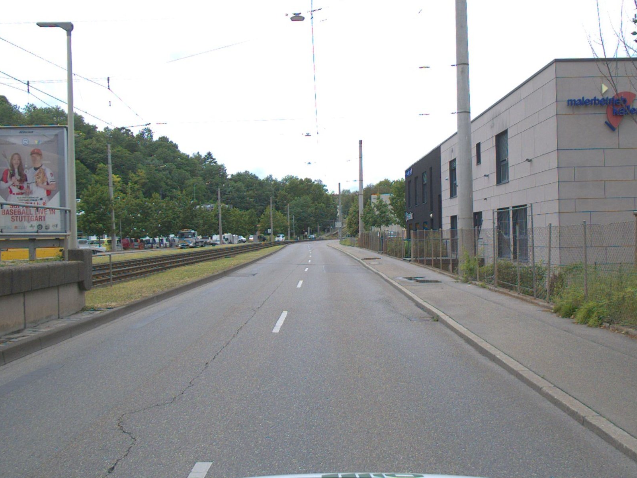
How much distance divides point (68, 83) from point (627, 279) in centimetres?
1014

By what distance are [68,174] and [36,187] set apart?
24.2 inches

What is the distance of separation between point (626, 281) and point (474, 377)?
447 centimetres

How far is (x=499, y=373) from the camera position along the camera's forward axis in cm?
739

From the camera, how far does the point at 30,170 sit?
39.6 feet

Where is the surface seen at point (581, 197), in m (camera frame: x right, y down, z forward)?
(9.60, -1.44, 23.17)

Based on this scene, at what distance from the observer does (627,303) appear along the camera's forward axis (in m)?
10.1

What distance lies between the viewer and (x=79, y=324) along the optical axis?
10.2 metres

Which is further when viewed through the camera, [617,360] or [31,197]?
[31,197]

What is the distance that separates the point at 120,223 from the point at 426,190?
43.6 m

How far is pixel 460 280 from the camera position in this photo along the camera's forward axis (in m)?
20.2

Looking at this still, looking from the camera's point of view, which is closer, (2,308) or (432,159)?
(2,308)

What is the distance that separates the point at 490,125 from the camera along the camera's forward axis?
3187cm

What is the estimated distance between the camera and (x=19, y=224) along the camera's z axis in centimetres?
1206

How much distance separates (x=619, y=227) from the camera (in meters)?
23.2

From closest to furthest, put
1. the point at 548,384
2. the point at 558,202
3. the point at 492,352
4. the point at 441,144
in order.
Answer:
the point at 548,384
the point at 492,352
the point at 558,202
the point at 441,144

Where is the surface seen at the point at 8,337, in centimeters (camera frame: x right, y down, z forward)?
(-431, 130, 909)

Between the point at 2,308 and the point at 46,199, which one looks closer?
the point at 2,308

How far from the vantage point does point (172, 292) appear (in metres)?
16.1

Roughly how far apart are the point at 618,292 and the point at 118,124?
2006 cm

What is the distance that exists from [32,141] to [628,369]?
10.5 meters

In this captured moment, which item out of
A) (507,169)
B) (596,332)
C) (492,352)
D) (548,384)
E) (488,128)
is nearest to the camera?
(548,384)

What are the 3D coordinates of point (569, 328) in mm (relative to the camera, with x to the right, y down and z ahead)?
(3967, 1357, 10065)
